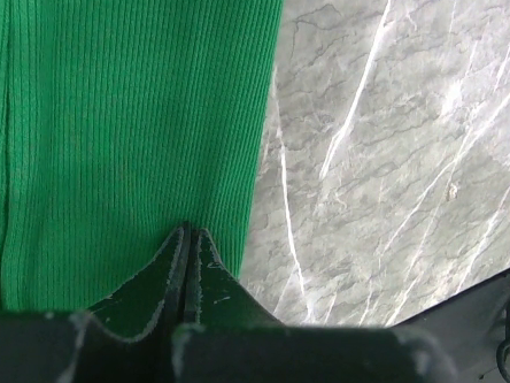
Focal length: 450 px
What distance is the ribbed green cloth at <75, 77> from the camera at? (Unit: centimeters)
The camera is 11.9 cm from the ribbed green cloth at <75, 77>.
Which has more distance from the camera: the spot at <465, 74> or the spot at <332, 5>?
The more distant is the spot at <465, 74>.
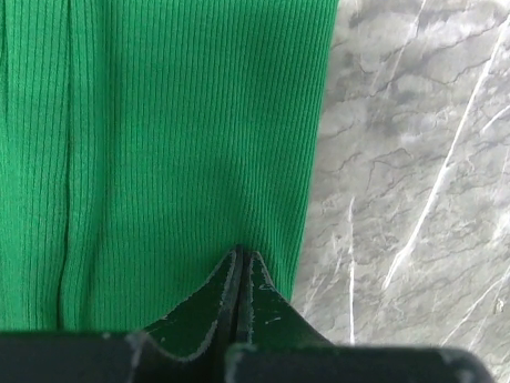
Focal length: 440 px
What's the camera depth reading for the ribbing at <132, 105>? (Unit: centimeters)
Depth: 12.8 cm.
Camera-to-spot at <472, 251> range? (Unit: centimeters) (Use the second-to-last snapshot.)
Roughly 25.6 cm.
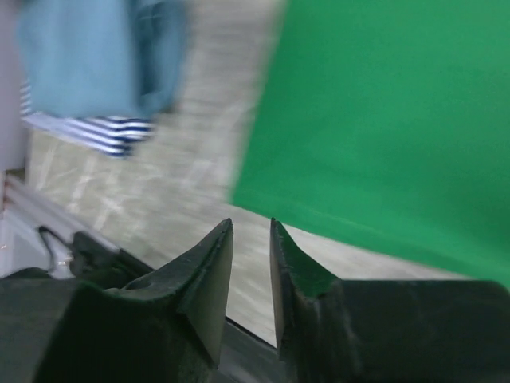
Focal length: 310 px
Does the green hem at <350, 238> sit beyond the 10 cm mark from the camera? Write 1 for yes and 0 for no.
1
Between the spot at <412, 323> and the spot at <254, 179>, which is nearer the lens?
The spot at <412, 323>, I think.
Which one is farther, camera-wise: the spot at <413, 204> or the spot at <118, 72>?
The spot at <118, 72> is further.
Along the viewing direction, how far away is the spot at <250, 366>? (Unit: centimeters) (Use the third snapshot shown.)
34.4 cm.
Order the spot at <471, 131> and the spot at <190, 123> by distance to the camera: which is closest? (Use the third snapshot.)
The spot at <471, 131> is nearer.
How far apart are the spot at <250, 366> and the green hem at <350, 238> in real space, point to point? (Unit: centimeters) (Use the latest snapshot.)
Around 18.9 cm, point to point.
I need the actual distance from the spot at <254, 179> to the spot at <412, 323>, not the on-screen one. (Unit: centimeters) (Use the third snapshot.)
Around 28.5 cm.
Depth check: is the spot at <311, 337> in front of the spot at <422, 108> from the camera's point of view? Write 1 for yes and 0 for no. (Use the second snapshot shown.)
1
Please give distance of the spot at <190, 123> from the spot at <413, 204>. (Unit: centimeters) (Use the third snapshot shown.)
Roughly 23.4 cm in a straight line.
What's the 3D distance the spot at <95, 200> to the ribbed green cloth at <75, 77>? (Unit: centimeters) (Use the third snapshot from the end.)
approx 3.7 cm
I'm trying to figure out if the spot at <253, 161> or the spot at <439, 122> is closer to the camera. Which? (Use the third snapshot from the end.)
Looks like the spot at <253, 161>.
